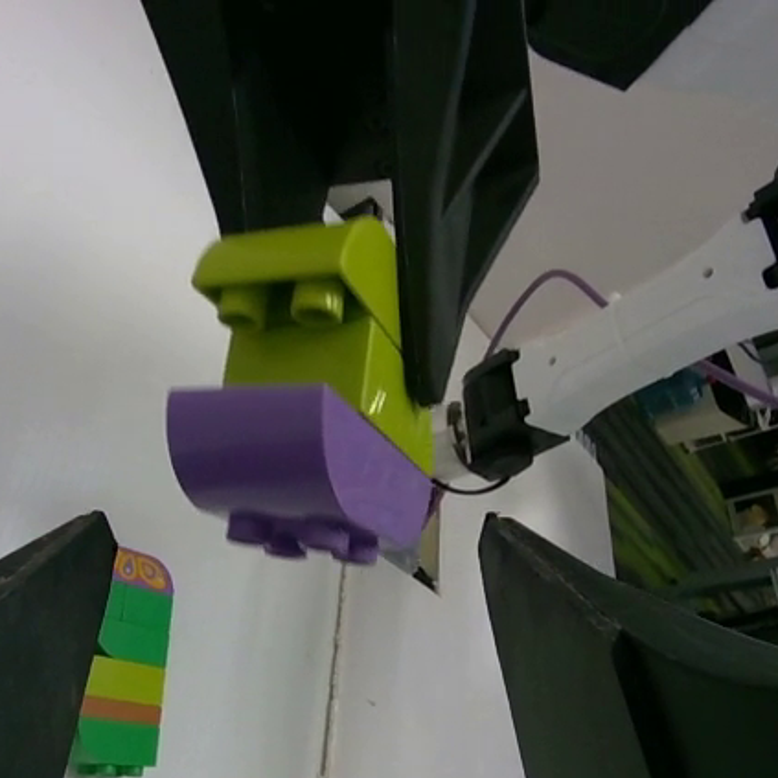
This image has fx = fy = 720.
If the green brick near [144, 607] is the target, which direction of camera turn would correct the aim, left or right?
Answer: left
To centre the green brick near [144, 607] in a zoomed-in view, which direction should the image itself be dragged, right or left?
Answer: right
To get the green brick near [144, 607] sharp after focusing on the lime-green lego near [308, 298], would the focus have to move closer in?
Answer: no
